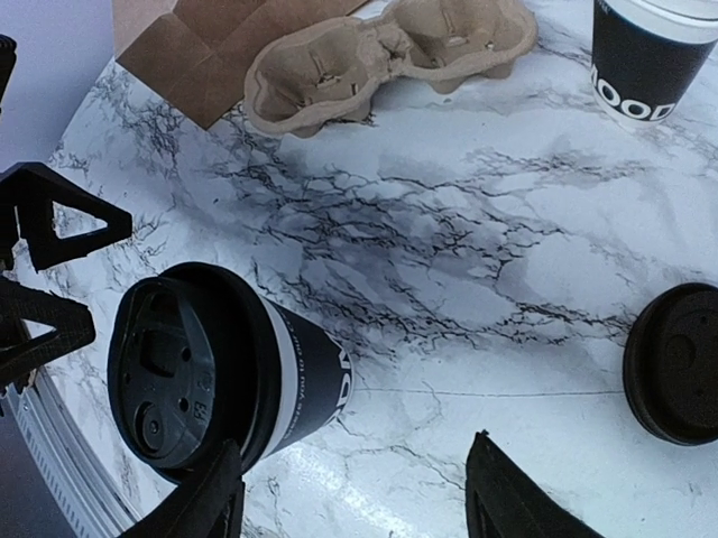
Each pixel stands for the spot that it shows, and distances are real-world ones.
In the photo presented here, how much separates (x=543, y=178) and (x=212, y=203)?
0.830 feet

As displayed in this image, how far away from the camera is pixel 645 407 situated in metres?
0.147

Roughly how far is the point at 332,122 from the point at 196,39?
13.4 centimetres

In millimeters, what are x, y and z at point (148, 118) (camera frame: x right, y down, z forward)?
(-237, -174, 392)

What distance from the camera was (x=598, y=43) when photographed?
17.0 centimetres

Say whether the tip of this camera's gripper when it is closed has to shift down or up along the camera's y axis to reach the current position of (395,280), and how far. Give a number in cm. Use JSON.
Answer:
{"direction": "up", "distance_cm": 4.3}

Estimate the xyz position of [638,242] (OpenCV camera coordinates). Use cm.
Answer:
(17.2, -1.4, 18.6)

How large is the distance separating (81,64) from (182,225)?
1.653 ft

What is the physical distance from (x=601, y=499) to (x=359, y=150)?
0.275 meters

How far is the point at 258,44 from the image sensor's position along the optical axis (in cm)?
29.6

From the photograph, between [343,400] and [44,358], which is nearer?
[44,358]

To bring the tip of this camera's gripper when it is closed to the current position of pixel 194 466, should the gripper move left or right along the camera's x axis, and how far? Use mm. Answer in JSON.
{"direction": "left", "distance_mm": 55}

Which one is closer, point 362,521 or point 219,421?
point 219,421

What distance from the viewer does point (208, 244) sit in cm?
29.8

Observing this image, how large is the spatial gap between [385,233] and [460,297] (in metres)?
0.063

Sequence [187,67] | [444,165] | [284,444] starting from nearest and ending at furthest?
1. [284,444]
2. [444,165]
3. [187,67]

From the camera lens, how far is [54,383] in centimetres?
34.5

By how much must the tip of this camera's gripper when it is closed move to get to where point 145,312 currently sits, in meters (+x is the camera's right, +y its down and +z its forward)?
(-0.080, -0.034, 0.041)

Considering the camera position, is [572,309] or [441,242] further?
[441,242]

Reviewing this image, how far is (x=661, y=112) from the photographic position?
174 mm

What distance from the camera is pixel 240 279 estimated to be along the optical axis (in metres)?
0.137

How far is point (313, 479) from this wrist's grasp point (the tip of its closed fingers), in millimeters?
152

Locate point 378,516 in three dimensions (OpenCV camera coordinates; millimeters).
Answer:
(17, 150, 199)

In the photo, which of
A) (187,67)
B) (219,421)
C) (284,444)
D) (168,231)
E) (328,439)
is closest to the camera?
(219,421)

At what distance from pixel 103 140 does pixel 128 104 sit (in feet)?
0.190

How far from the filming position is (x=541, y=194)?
0.706 ft

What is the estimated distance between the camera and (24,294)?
106mm
